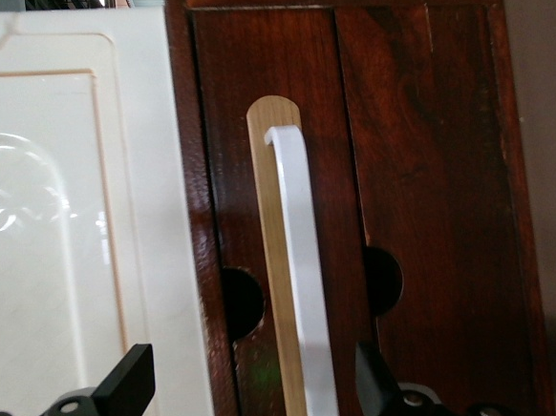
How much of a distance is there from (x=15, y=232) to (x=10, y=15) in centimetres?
10.9

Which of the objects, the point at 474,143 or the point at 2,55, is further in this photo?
the point at 474,143

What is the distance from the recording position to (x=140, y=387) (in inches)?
5.27

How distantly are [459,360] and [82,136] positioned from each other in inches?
9.70

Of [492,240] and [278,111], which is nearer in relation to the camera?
[278,111]

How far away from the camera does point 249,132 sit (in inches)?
7.86

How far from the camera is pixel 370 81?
212 millimetres

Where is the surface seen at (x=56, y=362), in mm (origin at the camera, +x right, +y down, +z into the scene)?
(-113, 79, 187)

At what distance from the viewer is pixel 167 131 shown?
0.20 metres

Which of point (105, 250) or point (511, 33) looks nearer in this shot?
point (105, 250)

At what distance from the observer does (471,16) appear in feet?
0.73

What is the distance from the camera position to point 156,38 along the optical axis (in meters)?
0.20

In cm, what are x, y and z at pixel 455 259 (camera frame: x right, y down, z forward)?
(10.5, 3.0, 21.9)

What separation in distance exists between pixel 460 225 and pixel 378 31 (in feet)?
0.41

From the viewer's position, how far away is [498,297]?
0.22 metres

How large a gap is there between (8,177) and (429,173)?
226 millimetres

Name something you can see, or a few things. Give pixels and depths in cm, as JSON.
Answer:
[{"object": "white handle", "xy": [300, 277], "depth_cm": 17.3}]

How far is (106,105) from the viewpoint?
19.3 centimetres
